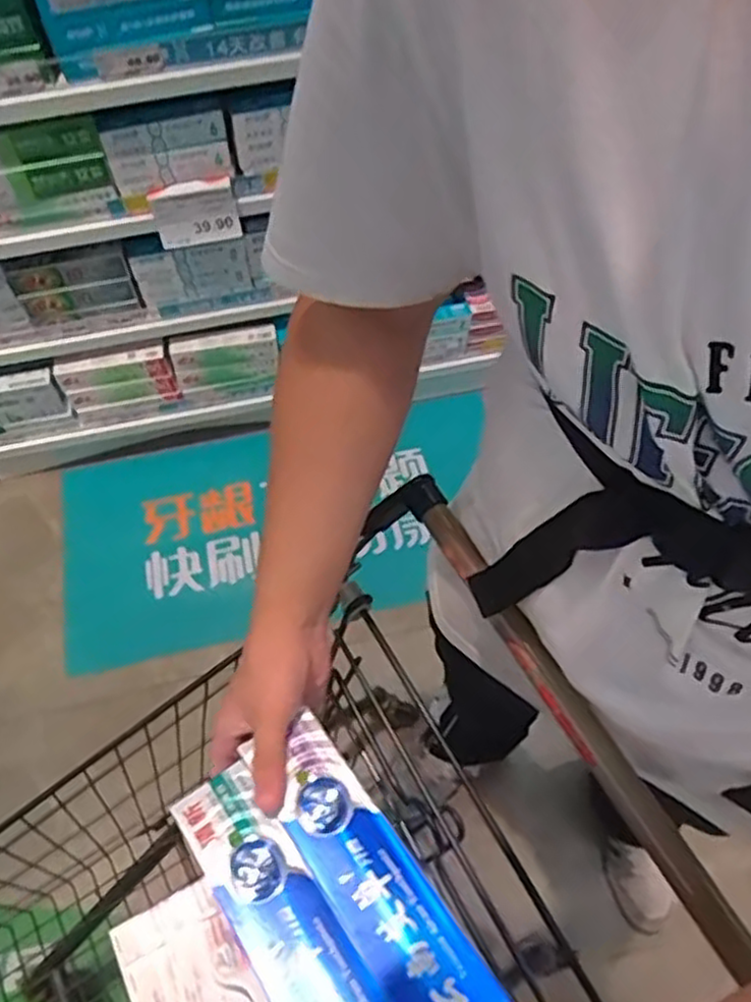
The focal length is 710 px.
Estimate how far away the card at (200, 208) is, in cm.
119.6
